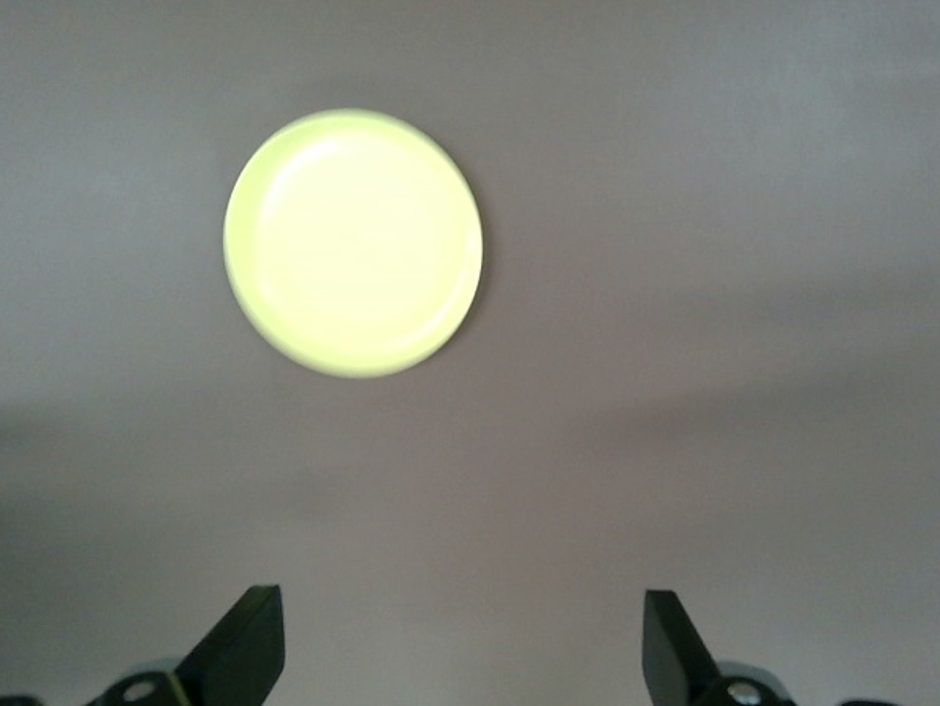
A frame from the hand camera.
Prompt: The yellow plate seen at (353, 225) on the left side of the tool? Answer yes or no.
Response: Yes

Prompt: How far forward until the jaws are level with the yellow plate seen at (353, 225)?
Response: 11.9in

